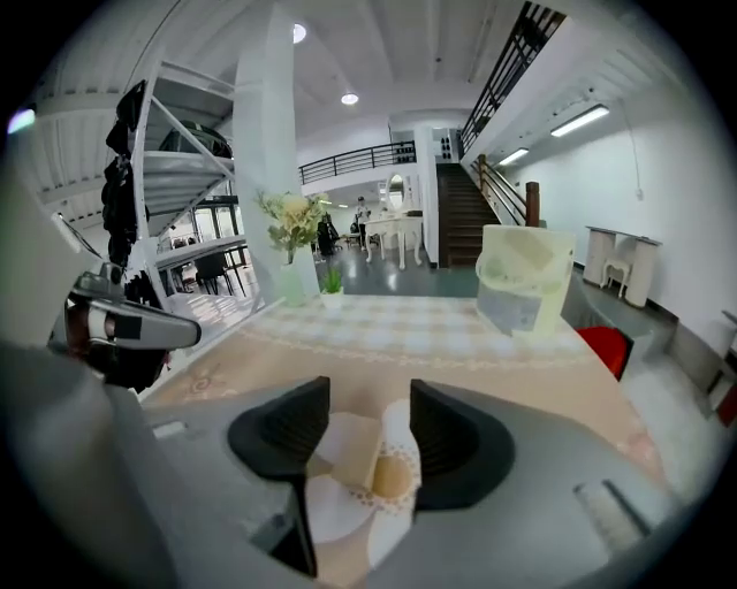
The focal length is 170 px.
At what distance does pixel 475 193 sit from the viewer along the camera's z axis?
11.224 ft

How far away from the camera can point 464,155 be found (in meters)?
3.914

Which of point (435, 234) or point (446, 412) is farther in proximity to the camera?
point (435, 234)

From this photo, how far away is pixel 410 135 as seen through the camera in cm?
443.3

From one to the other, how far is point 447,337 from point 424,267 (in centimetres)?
243.6

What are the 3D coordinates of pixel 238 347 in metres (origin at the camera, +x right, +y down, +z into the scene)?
(-0.282, 0.113, 0.308)

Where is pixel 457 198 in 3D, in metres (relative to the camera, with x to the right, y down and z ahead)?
(1.947, -2.191, 3.417)

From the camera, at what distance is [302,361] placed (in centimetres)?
27.0

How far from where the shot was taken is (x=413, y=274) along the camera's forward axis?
234.0 cm

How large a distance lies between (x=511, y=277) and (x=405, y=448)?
0.280 metres

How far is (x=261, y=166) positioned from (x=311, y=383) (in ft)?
2.881

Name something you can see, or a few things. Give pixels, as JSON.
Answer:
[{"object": "flat white flower-shaped mat", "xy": [386, 477]}]

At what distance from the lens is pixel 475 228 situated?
109.94 inches

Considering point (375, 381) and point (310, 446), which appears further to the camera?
point (375, 381)

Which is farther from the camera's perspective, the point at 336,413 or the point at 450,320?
the point at 450,320

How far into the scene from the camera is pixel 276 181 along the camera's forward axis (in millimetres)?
633

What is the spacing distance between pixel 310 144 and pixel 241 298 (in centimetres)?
674.9

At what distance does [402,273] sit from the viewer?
95.57 inches
